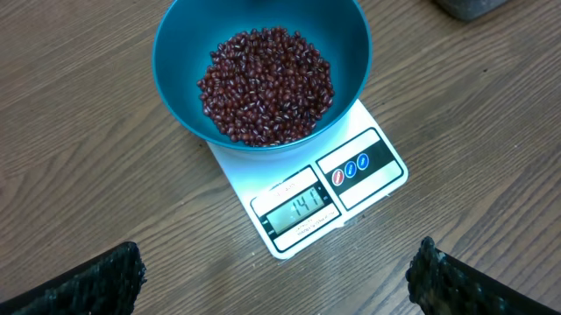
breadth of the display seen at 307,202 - 2cm.
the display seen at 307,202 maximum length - 5cm.
